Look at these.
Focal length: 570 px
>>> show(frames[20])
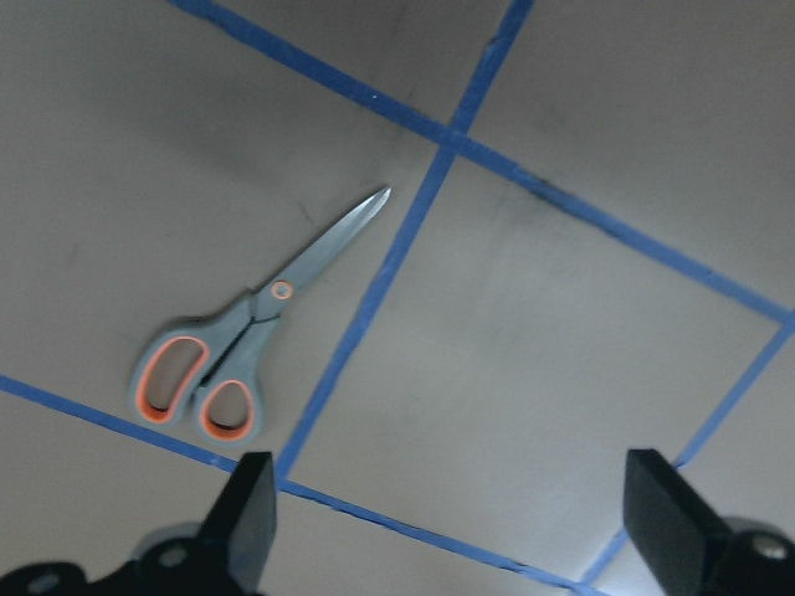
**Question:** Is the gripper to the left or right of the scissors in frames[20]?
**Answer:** right

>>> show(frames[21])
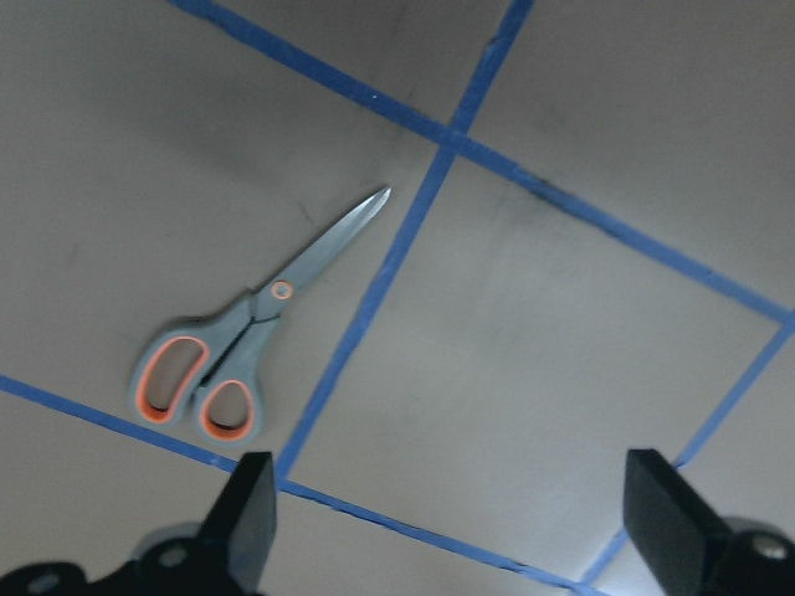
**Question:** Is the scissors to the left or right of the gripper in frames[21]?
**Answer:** left

